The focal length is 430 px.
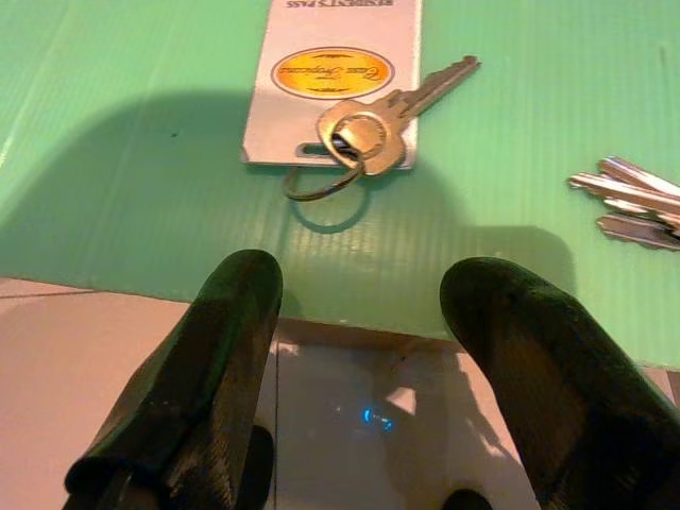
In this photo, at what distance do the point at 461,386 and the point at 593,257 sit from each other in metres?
0.496

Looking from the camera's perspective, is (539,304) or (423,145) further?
(423,145)

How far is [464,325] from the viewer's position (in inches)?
3.92

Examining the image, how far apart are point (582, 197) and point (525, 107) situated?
0.032 m

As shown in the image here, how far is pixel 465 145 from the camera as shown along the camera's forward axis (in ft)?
0.416

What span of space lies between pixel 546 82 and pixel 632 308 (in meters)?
0.072

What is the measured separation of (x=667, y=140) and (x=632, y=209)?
26 millimetres

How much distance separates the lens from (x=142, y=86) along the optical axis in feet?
0.492

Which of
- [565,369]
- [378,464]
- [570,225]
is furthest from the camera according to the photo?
[378,464]

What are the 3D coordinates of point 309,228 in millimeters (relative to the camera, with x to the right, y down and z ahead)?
(-9, -6, 123)

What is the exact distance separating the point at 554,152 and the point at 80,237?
0.476 ft

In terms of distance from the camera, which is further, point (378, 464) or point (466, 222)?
point (378, 464)

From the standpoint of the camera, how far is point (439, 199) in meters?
0.122

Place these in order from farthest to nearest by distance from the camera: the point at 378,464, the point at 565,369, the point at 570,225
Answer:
the point at 378,464
the point at 570,225
the point at 565,369

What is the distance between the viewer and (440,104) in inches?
5.21

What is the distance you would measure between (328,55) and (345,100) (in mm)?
22

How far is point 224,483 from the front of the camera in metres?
0.065

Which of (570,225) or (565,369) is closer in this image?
(565,369)

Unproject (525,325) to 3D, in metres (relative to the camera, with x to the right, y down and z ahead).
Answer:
(0.032, 0.013, 0.073)

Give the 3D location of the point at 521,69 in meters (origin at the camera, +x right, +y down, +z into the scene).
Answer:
(0.057, -0.057, 0.134)

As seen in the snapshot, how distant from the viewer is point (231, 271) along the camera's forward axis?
0.287 feet

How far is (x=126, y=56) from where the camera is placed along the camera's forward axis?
15.6 centimetres

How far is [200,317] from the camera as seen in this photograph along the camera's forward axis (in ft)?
0.230
